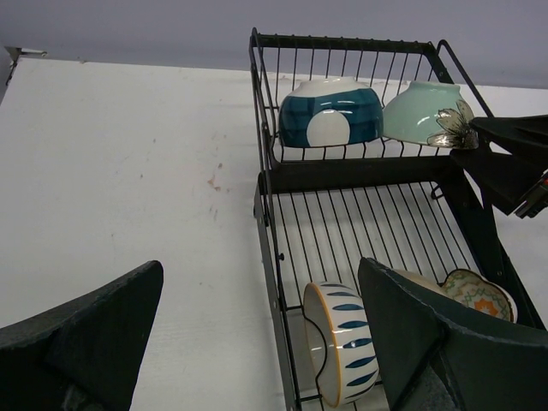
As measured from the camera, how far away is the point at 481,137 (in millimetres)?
353

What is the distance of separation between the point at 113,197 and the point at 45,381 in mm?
393

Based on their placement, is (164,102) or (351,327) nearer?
(351,327)

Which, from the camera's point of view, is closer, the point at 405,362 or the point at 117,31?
the point at 405,362

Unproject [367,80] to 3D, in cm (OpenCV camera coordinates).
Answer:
(16.1, -23.4, 60.7)

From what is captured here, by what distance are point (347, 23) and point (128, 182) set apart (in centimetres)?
42.6

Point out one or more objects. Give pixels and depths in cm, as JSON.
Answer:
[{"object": "blue-striped bowl", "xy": [342, 343], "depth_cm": 26.6}]

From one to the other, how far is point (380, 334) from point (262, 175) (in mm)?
276

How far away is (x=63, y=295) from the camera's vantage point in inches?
14.19

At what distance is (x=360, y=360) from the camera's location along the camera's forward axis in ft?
0.88

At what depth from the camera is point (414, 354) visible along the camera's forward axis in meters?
0.09

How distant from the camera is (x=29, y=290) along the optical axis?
1.175 feet

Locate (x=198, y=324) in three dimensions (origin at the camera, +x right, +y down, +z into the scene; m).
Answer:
(-0.090, 0.129, 0.366)

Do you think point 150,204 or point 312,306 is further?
point 150,204

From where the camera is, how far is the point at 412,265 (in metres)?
0.44

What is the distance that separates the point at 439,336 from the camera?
0.08 m

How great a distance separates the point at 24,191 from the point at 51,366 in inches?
17.14

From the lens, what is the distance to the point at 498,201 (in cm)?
34.2
